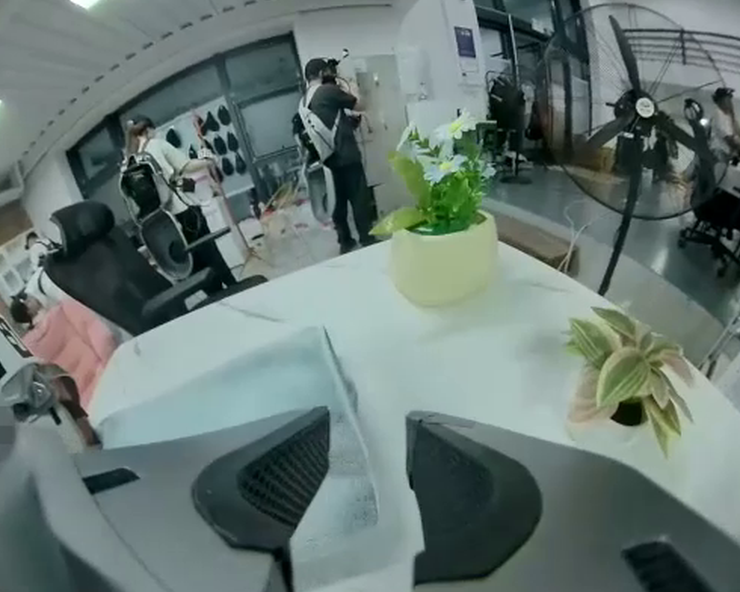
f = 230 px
Could you estimate how far the towel at pixel [224, 384] is from the camera?
A) 40.9 centimeters
B) 83.0 centimeters
C) 20.2 centimeters
C) 20.2 centimeters
Looking at this photo, what's the depth of the spot at [316, 242]?
A) 254.1 centimeters
B) 1181.5 centimeters
C) 2547.5 centimeters
D) 547.9 centimeters
A) 254.1 centimeters
Can you tell how far the spot at [429, 307] is from the camera?
A) 37.0 centimeters
B) 24.0 centimeters
C) 15.5 centimeters
D) 57.1 centimeters
B) 24.0 centimeters
Depth of the spot at [367, 123] from the viewer?
A) 200.5 centimeters
B) 518.6 centimeters
C) 322.5 centimeters
A) 200.5 centimeters
Which is nearest the camera out of the spot at [493, 387] and the spot at [336, 252]?
A) the spot at [493, 387]
B) the spot at [336, 252]
A) the spot at [493, 387]
Tell me how far into the scene the spot at [284, 216] sits, measured from the camera.
A) 249.3 centimeters
B) 449.7 centimeters
A) 249.3 centimeters
What's the distance from my viewpoint to the spot at [437, 154]?
A) 17.0 centimeters
B) 29.3 centimeters
A) 17.0 centimeters
